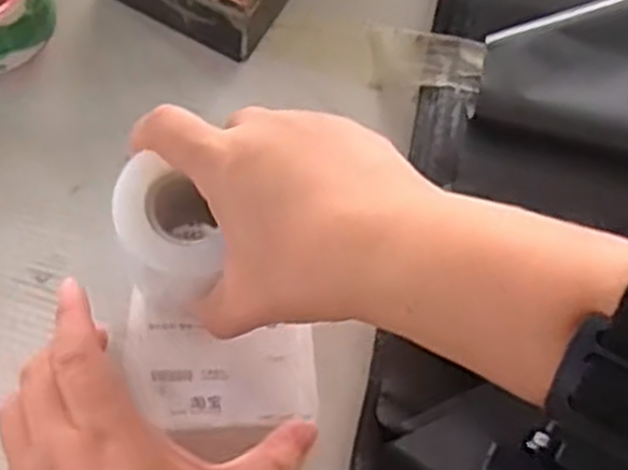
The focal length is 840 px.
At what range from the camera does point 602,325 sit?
0.877 feet

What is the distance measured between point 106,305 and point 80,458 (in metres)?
0.103

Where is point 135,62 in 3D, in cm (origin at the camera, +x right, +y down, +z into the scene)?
(-10.7, -10.2, 48.3)

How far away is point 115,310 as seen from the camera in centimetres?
42.4

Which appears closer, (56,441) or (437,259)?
(437,259)

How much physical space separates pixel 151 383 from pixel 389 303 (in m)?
0.155

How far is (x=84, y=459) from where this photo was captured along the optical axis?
1.107 ft

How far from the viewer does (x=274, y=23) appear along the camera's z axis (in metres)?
0.510

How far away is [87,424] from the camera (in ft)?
1.129

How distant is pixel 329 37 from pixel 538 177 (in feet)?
0.504

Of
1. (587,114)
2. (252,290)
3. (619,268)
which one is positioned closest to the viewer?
(619,268)

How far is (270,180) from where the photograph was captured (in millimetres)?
323

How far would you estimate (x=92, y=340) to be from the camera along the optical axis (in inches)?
14.11

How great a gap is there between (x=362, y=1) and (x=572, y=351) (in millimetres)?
314

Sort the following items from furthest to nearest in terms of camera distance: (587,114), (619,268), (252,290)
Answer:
(587,114) → (252,290) → (619,268)

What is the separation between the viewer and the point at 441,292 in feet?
0.942

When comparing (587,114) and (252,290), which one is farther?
(587,114)

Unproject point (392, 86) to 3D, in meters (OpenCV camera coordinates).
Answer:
(0.045, -0.088, 0.495)

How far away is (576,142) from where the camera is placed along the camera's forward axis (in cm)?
46.0

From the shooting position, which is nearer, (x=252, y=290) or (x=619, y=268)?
(x=619, y=268)

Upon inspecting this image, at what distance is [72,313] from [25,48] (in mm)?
166

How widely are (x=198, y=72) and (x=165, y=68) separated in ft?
0.066

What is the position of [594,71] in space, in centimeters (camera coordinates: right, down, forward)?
(15.0, -9.0, 46.4)
